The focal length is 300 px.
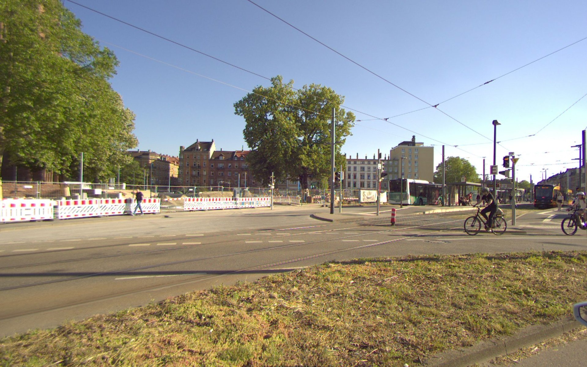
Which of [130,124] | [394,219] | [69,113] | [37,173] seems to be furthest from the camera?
[37,173]

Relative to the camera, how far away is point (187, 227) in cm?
1213

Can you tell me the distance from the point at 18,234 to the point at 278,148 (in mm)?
39240

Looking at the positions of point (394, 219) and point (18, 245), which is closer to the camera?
point (18, 245)

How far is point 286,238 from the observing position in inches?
377

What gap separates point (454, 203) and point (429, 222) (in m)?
23.6

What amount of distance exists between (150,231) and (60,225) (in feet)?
17.4

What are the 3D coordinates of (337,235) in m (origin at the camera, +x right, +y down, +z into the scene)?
(1.40, 1.63, 10.13)

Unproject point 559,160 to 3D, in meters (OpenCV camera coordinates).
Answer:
(36.88, -3.35, 42.08)

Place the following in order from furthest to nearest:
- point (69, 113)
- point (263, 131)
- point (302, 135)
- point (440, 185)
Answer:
point (302, 135) → point (263, 131) → point (440, 185) → point (69, 113)

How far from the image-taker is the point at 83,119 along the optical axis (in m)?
25.4

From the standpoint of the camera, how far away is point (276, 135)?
47.0m

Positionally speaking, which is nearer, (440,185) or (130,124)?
(440,185)

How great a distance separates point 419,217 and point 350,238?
10.7 metres

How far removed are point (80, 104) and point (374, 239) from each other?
28761 millimetres

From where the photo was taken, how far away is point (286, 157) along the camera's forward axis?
2018 inches

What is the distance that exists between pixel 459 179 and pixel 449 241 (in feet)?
99.9

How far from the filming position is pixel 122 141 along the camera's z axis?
141 ft

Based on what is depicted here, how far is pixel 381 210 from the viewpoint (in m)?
23.5

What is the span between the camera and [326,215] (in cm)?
1731

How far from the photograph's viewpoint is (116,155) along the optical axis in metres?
37.7

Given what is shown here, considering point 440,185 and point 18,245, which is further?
point 440,185

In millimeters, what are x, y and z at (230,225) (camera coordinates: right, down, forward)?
(-2724, 1598, 12510)
